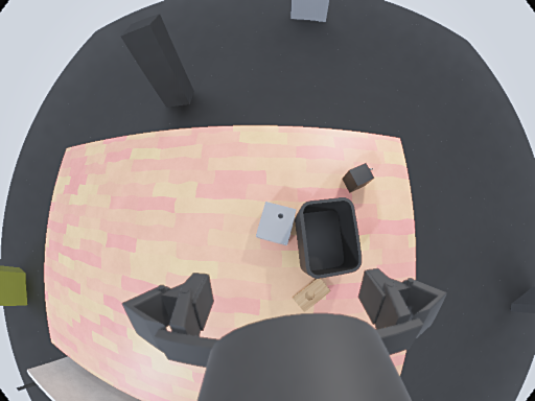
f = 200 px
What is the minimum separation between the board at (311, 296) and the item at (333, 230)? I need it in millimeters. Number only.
7
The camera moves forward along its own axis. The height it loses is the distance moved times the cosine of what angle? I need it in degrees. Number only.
15
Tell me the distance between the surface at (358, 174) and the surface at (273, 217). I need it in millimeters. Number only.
195
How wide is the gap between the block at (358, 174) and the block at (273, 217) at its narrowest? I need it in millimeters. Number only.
133
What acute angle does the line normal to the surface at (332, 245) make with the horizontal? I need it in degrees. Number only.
90
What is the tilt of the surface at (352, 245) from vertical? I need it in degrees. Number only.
1
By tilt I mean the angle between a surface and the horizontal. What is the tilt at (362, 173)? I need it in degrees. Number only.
0
